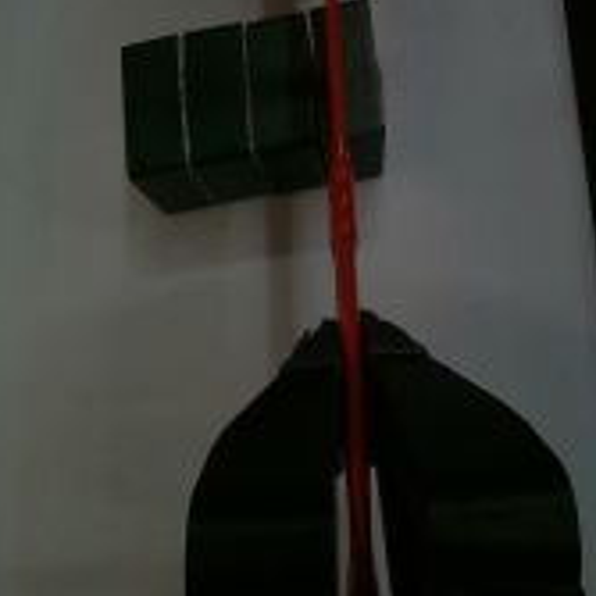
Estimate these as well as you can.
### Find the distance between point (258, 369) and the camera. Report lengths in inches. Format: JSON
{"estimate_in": 8.4}

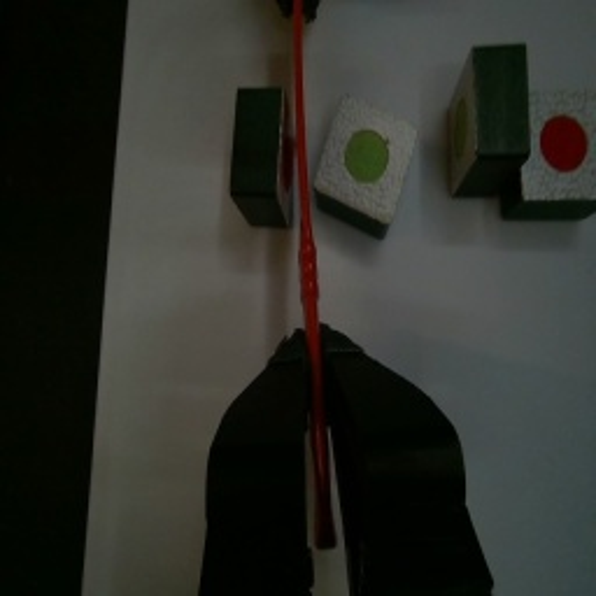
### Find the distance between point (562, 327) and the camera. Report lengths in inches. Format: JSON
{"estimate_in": 6.3}

